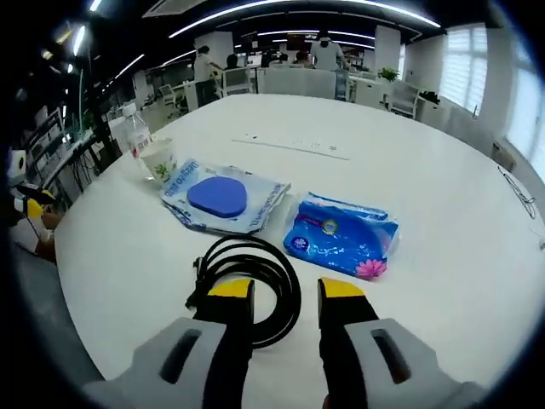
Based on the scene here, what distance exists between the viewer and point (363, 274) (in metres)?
0.18

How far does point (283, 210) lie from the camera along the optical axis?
26.0cm

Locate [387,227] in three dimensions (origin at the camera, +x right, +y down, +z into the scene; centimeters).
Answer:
(12.9, 3.4, 19.0)

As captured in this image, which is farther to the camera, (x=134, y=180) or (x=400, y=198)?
(x=134, y=180)

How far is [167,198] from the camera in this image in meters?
0.27

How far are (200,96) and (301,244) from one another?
12.773 feet

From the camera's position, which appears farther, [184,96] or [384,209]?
[184,96]

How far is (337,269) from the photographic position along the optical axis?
188 mm

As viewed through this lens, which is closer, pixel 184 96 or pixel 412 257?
pixel 412 257

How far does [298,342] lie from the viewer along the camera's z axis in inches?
5.21

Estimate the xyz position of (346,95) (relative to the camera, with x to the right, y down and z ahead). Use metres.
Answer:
(1.022, -1.628, 2.342)

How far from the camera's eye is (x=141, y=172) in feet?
1.20

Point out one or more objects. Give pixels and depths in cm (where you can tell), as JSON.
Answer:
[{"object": "coiled black cable", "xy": [255, 272]}, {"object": "blue wipes pack", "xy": [341, 238], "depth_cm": 20.9}]

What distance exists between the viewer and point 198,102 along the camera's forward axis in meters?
3.06

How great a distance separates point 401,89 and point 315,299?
326.1 cm

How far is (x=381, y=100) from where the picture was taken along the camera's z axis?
2242 mm

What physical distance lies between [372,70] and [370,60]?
35.4 centimetres

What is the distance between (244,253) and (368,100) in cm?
305.0
